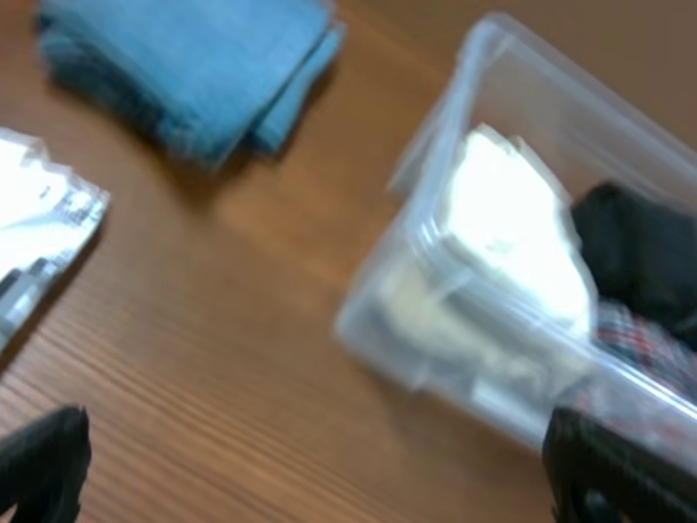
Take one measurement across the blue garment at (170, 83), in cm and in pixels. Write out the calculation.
Physical span ~ 19.7 cm
Edges: (60, 83), (311, 83)
Span in pixels = 311 - 60 = 251 px
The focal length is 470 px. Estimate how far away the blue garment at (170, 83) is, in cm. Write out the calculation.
Distance = focal length * physical span / span in pixels = 470 * 19.7 / 251 = 36.9 cm
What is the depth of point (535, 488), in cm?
33.3
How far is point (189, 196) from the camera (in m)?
0.34
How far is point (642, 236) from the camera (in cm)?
36.2
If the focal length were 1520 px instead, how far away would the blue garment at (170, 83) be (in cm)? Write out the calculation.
Distance = focal length * physical span / span in pixels = 1520 * 19.7 / 251 = 119.3 cm
